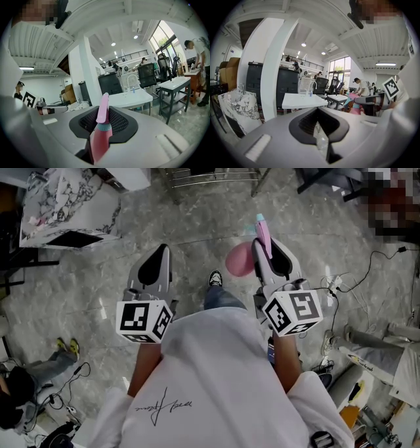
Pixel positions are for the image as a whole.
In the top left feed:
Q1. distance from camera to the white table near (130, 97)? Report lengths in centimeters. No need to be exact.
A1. Close to 73 cm.

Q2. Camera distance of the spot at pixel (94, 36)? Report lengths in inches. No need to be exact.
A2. That's 145 in.

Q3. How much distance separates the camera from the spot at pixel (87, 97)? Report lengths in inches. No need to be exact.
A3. Depth: 57 in.

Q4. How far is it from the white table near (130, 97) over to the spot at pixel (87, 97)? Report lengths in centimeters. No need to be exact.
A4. roughly 122 cm

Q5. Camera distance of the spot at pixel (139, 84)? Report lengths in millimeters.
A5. Depth: 1264 mm.

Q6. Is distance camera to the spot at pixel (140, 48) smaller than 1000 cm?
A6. Yes

